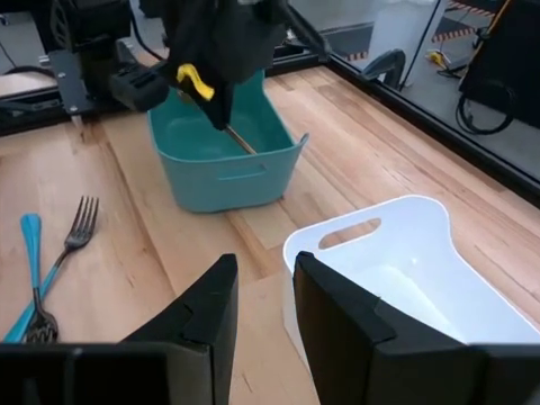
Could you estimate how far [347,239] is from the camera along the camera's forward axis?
0.365 meters

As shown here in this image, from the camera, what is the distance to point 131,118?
0.485m

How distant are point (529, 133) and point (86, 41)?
7.689 ft

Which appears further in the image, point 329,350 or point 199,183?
point 199,183

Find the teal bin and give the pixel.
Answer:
(219, 152)

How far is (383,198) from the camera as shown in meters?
0.413

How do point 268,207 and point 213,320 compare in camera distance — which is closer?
point 213,320

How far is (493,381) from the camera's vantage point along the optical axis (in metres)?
0.040

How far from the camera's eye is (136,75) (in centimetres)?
30.4

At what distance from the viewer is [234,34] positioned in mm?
275

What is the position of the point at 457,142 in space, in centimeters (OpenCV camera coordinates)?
(23.4, -7.6, 48.4)

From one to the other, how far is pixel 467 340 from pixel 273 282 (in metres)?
0.155

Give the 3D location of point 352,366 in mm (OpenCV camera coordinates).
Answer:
(15, 31, 70)

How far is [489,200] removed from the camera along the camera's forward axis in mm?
427

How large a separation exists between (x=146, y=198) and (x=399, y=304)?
10.34 inches

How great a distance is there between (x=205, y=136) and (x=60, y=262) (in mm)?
233

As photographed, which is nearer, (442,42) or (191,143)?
(191,143)

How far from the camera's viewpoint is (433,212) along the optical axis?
29.4 centimetres
